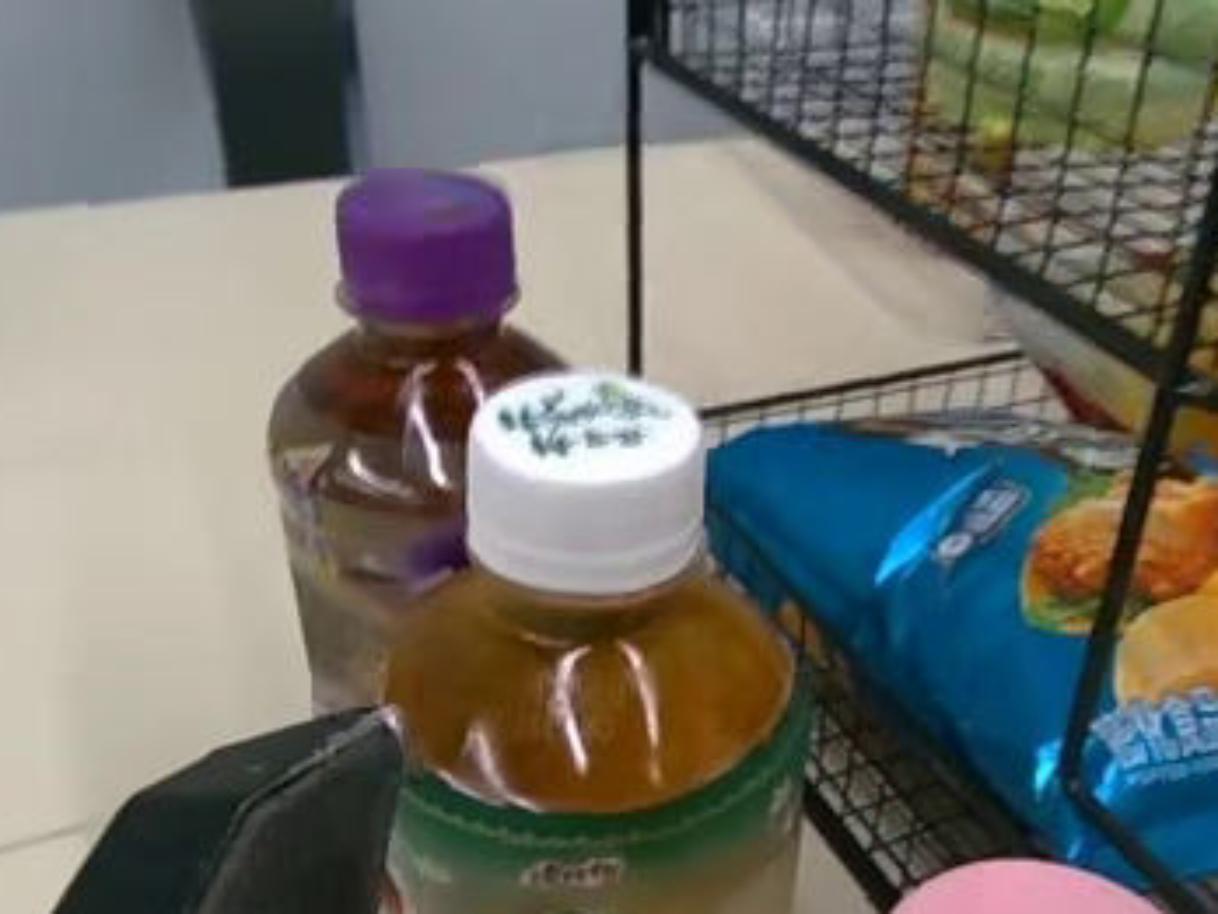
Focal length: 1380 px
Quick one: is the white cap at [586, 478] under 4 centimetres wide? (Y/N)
Y
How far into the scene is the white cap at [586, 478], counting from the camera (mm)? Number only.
161
